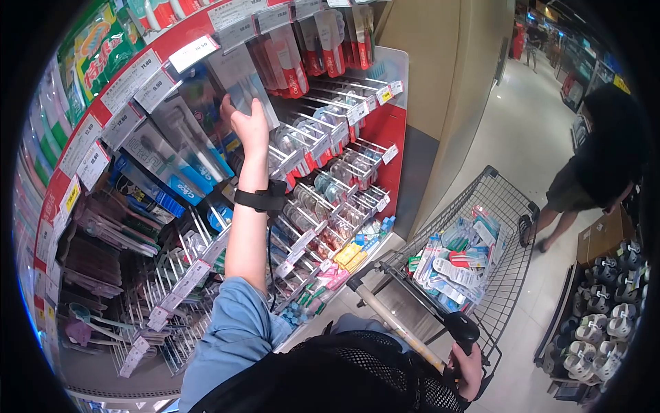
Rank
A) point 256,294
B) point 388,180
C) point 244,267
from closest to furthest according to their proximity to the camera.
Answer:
point 256,294 < point 244,267 < point 388,180

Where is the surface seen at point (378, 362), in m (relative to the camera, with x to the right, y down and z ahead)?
(0.061, 0.208, 0.235)

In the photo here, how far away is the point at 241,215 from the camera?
0.32m

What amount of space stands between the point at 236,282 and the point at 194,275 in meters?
0.18

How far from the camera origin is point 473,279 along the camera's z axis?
70.8 centimetres

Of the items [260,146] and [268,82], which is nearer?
[260,146]

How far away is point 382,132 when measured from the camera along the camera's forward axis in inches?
31.18

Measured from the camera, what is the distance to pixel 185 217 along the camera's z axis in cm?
49.9

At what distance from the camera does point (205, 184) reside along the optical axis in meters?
0.37

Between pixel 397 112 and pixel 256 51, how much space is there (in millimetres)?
490

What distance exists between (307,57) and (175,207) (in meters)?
0.51

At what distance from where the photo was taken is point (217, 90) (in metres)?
0.28

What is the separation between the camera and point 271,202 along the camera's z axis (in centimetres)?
34.2

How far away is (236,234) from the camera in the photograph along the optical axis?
32.2cm

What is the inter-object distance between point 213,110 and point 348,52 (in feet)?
1.32

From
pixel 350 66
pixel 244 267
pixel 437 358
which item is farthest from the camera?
pixel 350 66

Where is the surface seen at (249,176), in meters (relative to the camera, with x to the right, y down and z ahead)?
(-0.137, -0.058, 0.315)

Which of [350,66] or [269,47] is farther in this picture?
[350,66]

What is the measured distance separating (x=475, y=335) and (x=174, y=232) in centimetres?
78.9

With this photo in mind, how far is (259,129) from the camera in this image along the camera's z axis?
0.30m

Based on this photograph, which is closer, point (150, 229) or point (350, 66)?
point (150, 229)

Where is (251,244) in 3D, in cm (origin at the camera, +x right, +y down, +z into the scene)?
(-13.7, 5.2, 32.4)

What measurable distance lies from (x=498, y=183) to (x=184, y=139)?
3.882 feet
